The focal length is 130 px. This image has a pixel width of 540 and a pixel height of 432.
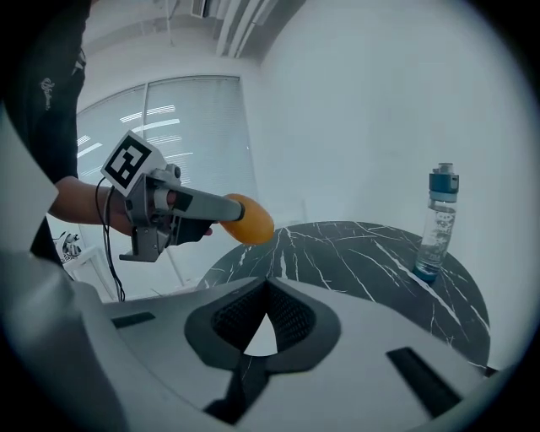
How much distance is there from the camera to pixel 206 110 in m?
1.067

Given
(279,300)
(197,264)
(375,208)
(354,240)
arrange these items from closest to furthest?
(279,300), (354,240), (375,208), (197,264)

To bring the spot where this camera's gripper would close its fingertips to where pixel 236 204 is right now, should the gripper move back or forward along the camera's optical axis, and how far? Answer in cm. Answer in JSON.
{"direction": "forward", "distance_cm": 5.3}

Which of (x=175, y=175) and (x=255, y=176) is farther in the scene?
(x=255, y=176)

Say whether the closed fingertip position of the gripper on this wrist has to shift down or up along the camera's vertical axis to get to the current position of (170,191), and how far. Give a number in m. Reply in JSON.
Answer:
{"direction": "up", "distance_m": 0.079}

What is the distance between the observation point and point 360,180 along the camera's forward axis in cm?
62.2

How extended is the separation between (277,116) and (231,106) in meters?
0.568

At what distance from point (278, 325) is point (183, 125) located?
1.661m

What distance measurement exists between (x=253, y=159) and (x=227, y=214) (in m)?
1.368

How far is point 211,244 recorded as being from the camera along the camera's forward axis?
1260mm

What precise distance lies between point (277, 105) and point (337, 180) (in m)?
0.925

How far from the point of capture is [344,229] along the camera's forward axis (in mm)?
534

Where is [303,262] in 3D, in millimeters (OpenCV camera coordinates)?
(102, 150, 368)

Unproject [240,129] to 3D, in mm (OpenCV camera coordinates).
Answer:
(-323, -911, 1218)

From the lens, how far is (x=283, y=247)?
1.572ft

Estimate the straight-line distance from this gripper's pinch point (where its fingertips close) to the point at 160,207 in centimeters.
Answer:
13.5

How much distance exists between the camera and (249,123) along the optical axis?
1.242m

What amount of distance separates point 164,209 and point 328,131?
0.936m

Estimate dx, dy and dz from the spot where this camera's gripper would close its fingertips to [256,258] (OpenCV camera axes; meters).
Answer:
(-0.041, 0.105, 0.324)

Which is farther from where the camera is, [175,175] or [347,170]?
[347,170]

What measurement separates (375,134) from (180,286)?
6.901ft

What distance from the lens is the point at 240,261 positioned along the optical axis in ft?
1.399

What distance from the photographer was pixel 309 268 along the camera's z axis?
0.337 m

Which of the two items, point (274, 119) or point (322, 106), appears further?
point (274, 119)

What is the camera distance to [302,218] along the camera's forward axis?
1111 mm

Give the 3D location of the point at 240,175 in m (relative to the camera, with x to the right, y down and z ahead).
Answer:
(-0.319, -0.403, 1.313)

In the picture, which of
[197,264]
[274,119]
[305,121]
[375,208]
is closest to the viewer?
[375,208]
